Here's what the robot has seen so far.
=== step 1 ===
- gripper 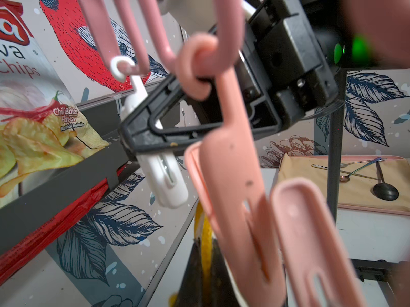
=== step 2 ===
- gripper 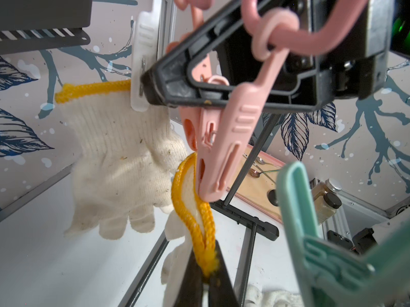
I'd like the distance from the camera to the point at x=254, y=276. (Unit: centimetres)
39.8 cm

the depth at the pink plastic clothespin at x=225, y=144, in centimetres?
7.1 cm

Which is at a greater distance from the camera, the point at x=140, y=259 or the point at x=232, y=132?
the point at x=140, y=259

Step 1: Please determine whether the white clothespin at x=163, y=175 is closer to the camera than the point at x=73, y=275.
yep

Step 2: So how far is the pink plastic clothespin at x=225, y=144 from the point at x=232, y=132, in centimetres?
0.5 cm

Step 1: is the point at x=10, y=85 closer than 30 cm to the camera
yep

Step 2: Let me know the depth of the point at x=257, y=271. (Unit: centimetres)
40.7 cm

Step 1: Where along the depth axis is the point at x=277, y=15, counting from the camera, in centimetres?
9.1 cm

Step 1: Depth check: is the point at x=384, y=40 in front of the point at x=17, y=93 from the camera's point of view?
yep

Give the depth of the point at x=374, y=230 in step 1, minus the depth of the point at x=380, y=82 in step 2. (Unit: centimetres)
33.7 cm

